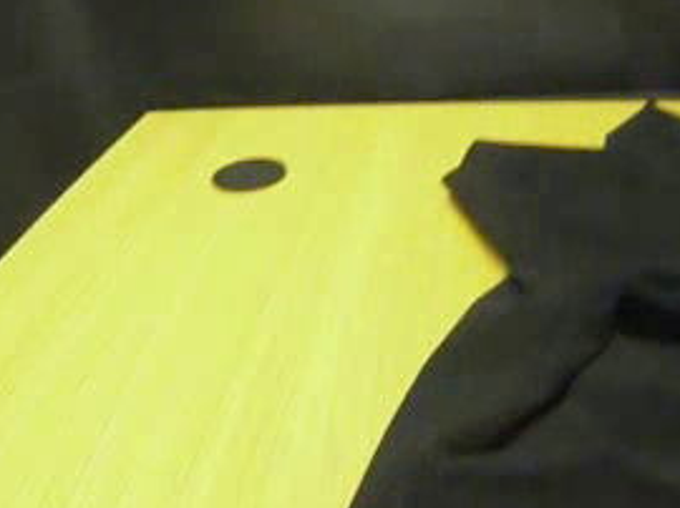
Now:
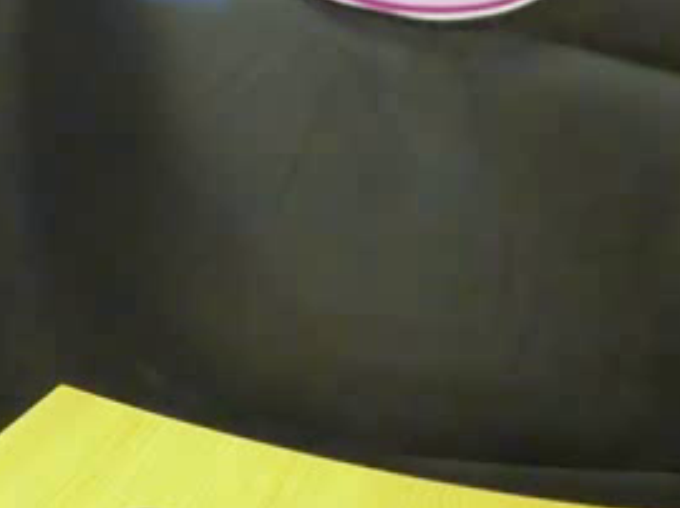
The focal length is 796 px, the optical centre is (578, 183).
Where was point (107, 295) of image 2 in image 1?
[160, 39]
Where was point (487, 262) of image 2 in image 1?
out of view
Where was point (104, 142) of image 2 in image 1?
out of view
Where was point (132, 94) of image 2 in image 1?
out of view
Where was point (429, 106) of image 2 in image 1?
out of view
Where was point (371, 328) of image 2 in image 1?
[401, 1]
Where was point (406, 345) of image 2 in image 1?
[432, 10]
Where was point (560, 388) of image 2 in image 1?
[562, 22]
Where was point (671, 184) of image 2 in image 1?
out of view
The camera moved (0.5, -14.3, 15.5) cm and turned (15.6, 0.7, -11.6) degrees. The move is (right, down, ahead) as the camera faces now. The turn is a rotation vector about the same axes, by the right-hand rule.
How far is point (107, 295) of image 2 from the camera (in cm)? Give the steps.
Same point in image 1: (160, 39)
Lens distortion: too large to triangulate
Depth by eye ~ 55.0 cm
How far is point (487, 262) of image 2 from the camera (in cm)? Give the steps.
Same point in image 1: out of view, so can't triangulate
Depth by eye ~ 55.0 cm
